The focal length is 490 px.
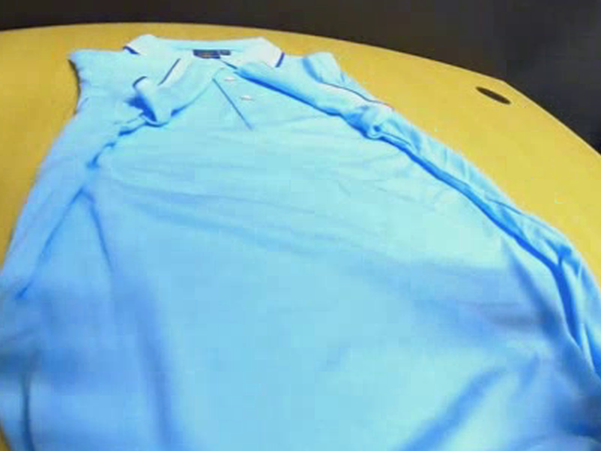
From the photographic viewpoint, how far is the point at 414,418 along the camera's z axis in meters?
0.176

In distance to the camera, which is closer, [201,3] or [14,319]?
[14,319]

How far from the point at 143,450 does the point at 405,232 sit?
0.662ft

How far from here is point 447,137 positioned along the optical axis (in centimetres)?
44.5

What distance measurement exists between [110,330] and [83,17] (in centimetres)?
58.8

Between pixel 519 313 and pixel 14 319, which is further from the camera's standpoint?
pixel 519 313

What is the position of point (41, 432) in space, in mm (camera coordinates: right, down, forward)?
(-84, 76, 127)

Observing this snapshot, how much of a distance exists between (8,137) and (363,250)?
250 mm

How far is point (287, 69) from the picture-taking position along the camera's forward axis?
480mm

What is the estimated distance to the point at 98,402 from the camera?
0.144 m

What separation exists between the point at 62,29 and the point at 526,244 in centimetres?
60.8

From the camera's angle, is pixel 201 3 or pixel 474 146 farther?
pixel 201 3

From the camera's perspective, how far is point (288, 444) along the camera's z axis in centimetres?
15.2

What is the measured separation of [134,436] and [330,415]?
7.4 centimetres

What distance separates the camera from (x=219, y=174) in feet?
0.939

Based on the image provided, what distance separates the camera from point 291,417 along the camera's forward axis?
162 millimetres

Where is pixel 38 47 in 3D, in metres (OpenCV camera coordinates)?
(-0.279, -0.263, 0.481)

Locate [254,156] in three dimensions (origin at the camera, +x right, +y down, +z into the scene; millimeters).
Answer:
(-28, -51, 312)

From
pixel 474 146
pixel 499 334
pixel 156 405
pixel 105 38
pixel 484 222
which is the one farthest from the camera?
pixel 105 38

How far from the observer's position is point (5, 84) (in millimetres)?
373

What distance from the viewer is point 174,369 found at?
165 millimetres

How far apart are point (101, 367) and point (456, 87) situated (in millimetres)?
635

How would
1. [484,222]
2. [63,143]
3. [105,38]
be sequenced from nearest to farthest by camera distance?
[63,143]
[484,222]
[105,38]
